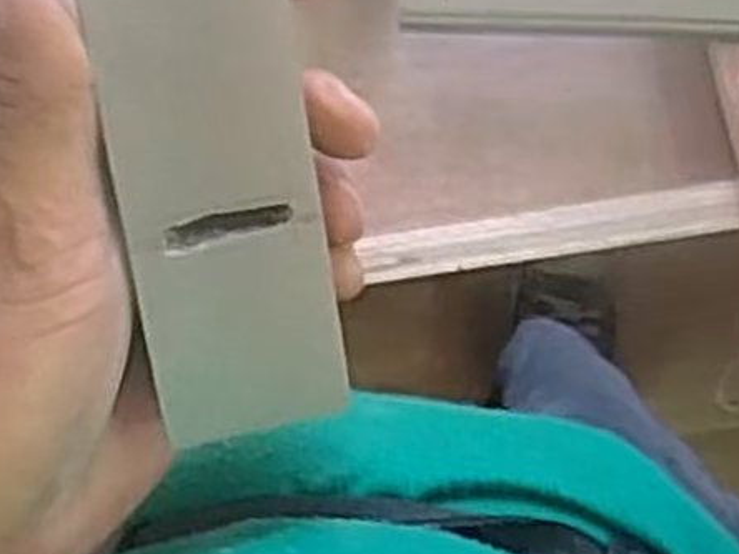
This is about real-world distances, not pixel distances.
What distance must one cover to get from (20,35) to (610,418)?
0.464m

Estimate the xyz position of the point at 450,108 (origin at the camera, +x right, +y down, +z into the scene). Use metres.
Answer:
(0.062, -0.133, 1.006)

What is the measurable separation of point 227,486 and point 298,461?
21mm

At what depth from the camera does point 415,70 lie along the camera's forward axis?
3.276ft

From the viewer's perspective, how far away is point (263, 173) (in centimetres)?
28.9

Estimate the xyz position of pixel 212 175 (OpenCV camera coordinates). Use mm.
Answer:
(-36, -23, 287)

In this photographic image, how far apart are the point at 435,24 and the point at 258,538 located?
673mm

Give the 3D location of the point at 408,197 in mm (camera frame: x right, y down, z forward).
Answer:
(29, -62, 990)

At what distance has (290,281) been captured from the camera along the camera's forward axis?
299 millimetres

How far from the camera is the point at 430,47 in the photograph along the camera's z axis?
1.000 metres

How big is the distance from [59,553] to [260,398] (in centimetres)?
6.2

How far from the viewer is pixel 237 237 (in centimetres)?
29.3

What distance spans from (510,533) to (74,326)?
0.132 meters

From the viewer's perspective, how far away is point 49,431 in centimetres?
27.8

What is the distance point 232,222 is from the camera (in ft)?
0.955

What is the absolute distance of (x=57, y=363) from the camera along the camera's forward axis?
0.273 metres

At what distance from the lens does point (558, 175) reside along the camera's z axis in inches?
39.83
